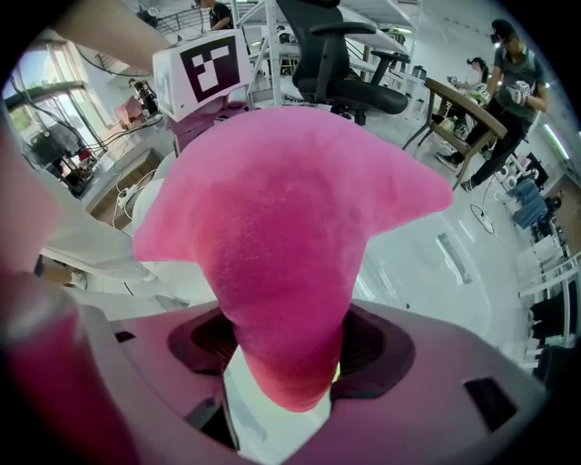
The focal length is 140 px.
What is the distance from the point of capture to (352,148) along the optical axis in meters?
0.057

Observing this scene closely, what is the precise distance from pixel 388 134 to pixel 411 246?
139.1cm

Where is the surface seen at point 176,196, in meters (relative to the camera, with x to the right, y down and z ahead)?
(-0.058, -0.018, 0.061)

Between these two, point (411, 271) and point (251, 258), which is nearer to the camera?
point (251, 258)

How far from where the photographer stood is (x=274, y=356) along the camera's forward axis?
61 millimetres

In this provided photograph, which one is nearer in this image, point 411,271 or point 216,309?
point 216,309

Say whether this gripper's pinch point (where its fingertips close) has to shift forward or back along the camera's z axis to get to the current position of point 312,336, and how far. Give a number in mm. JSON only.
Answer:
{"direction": "back", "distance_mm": 47}

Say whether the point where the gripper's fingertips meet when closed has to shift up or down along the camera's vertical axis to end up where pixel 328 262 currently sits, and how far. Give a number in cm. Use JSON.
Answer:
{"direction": "up", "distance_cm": 3.9}

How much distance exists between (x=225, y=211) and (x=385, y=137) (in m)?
1.735

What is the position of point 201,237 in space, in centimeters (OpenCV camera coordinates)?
(-4.0, 0.3, 5.9)

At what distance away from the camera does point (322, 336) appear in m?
0.061

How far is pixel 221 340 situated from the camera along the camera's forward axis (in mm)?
62

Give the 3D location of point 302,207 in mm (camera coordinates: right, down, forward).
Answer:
(6, -9, 54)

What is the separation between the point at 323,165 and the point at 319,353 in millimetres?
97

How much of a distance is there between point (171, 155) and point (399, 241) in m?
1.319

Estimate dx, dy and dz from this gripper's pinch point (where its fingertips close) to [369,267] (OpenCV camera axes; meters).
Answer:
(0.329, 0.092, 0.379)

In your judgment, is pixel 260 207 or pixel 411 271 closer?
pixel 260 207

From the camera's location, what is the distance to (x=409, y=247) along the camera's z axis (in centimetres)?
50.0

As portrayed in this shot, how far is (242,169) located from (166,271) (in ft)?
1.577

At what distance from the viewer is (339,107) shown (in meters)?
0.662

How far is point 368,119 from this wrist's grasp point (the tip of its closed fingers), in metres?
2.184

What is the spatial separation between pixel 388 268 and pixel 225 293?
0.615 metres

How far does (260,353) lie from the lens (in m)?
0.063

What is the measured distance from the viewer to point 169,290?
33.9cm

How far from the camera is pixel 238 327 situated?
63 mm
